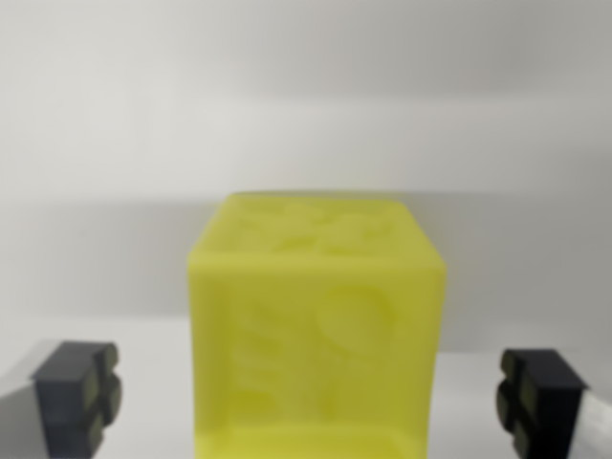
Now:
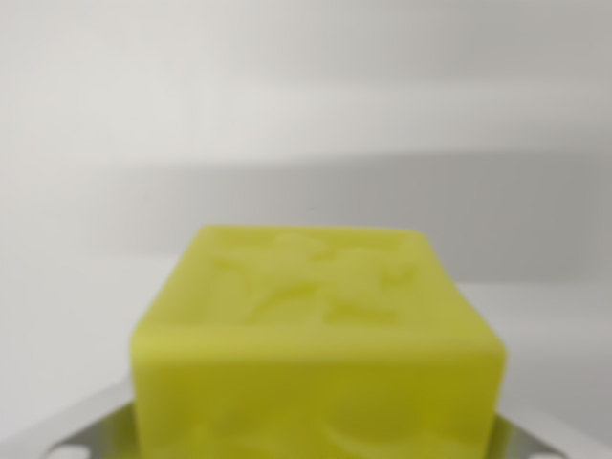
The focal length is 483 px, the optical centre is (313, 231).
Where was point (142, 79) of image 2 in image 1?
[75, 74]
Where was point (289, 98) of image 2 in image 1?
[278, 100]
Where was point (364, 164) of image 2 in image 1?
[381, 190]
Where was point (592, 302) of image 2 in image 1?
out of view
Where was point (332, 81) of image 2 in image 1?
[338, 77]
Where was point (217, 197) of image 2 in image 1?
[183, 233]
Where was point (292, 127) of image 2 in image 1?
[283, 139]
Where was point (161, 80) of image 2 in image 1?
[101, 75]
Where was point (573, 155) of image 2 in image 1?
out of view
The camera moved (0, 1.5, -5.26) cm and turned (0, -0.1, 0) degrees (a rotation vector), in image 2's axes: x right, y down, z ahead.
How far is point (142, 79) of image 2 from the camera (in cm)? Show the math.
In image 1: (75, 74)
Lens distortion: small
Without the rotation = (75, 74) rotated by (0, 0.1, 0) degrees = (76, 74)
Shift in x = 76 - 142 = -66 px
Pixels from centre = 76 - 313 = -237 px
Depth = (focal length × move right - pixels from centre × move ahead) / shift = (483 × 0 - (-237) × (-5.26)) / (-66) = (0 - 1246.62) / (-66) = -1246.62 / (-66) = 18.9 cm
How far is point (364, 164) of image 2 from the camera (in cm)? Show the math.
In image 1: (381, 190)
Lens distortion: small
Without the rotation = (381, 190) rotated by (0, 0.1, 0) degrees = (382, 190)
Shift in y = 190 - 164 = 26 px
Pixels from centre = 190 - 231 = -41 px
Depth = (focal length × move down - pixels from centre × move ahead) / shift = (483 × 1.5 - (-41) × (-5.26)) / 26 = (724.5 - 215.66) / 26 = 508.84 / 26 = 19.6 cm
